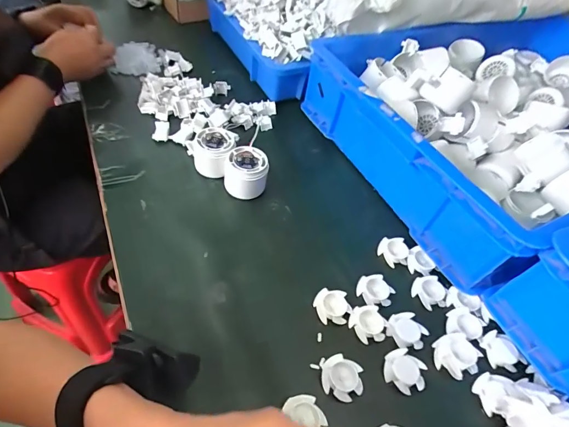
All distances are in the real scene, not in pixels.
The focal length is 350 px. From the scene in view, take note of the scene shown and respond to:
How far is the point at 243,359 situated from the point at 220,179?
24.9 centimetres

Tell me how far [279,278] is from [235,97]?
34.5 centimetres

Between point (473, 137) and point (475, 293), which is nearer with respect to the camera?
point (475, 293)

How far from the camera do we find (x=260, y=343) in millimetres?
379

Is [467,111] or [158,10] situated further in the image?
[158,10]

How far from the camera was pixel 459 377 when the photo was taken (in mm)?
378

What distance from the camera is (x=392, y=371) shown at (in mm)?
369

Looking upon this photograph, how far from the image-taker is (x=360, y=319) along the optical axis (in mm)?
400

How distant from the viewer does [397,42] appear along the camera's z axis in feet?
2.05

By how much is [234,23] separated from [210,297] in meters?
0.53

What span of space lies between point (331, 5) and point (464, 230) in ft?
1.34

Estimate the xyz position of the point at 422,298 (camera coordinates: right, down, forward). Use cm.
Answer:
(16.0, 9.9, 43.0)

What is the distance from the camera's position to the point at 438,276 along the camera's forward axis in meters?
0.45

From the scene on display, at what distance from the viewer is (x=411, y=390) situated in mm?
369

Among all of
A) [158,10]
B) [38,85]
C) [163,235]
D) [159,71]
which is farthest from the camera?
[158,10]

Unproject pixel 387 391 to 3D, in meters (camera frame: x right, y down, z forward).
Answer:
(0.102, 0.178, 0.364)

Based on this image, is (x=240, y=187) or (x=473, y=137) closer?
(x=240, y=187)

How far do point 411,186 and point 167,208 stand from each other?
314 millimetres

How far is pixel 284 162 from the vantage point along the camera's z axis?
55.5 cm

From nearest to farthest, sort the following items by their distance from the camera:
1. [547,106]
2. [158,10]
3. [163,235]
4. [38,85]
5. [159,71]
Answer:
[163,235] < [38,85] < [547,106] < [159,71] < [158,10]

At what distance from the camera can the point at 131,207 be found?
45.0 centimetres

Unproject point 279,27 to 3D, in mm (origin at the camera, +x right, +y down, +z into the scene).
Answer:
(-11, -318, 610)

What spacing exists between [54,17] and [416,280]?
703 mm
